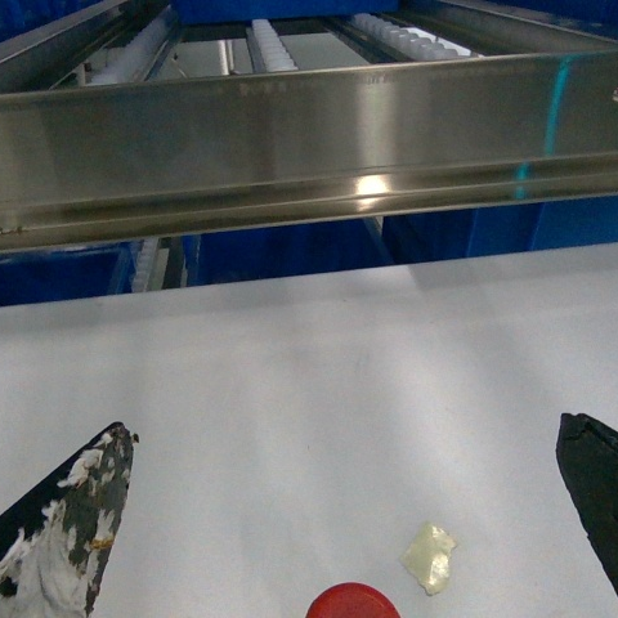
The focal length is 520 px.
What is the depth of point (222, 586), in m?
0.273
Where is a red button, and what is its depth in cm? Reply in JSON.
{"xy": [345, 599], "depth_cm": 19.5}
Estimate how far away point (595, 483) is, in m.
0.092
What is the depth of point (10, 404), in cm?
36.1
